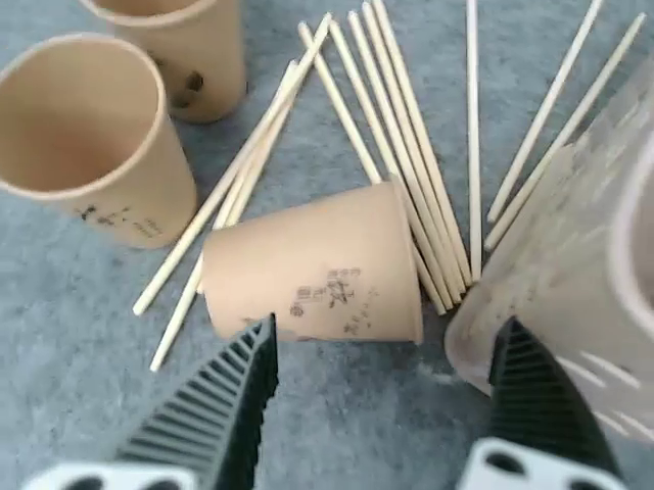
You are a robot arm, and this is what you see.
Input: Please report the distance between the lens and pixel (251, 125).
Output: 264 millimeters
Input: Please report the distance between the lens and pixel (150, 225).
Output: 216 millimeters
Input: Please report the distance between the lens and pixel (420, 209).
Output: 242 millimeters
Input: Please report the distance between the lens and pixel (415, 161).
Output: 249 millimeters
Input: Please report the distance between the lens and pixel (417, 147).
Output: 252 millimeters
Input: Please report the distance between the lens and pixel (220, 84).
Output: 250 millimeters
